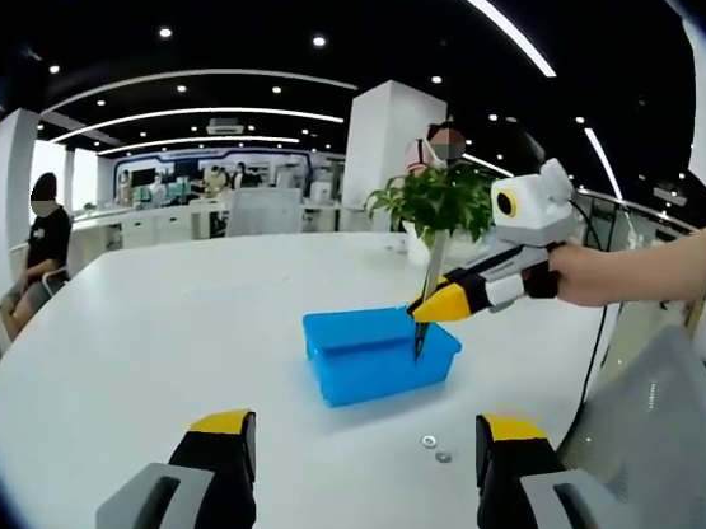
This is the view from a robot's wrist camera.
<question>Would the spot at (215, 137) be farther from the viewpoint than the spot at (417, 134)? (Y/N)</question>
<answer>Y</answer>
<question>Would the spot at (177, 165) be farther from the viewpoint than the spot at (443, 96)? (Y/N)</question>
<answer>Y</answer>
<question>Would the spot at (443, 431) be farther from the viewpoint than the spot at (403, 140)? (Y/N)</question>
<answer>N</answer>
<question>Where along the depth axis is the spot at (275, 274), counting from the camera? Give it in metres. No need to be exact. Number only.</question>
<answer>0.7</answer>
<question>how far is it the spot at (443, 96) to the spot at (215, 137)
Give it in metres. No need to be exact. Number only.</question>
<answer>4.1</answer>
